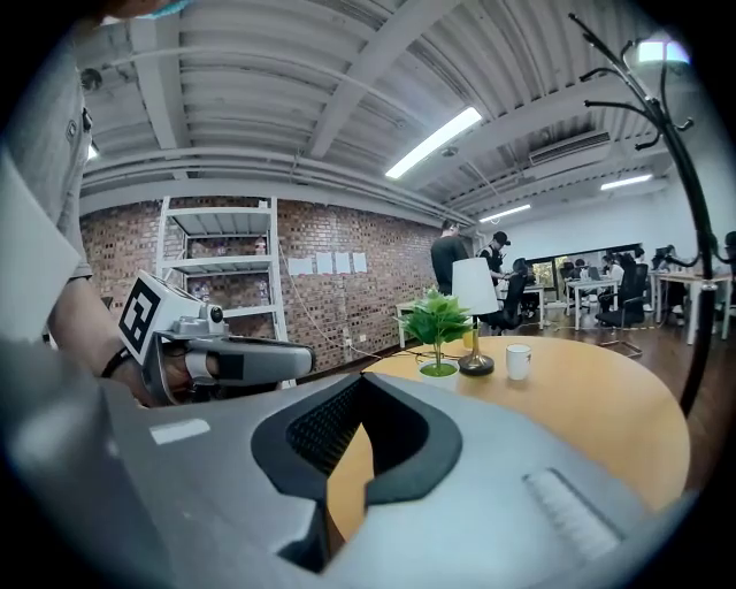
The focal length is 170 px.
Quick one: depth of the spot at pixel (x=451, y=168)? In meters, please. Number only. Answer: 2.150
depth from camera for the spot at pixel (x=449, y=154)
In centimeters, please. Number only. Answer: 157.6
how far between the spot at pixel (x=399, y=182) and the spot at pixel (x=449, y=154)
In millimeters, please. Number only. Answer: 1329
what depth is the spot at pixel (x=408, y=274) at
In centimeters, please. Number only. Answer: 328.9
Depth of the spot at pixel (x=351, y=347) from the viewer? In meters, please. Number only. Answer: 2.527
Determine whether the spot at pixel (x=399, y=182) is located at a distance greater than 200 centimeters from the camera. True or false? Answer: True.
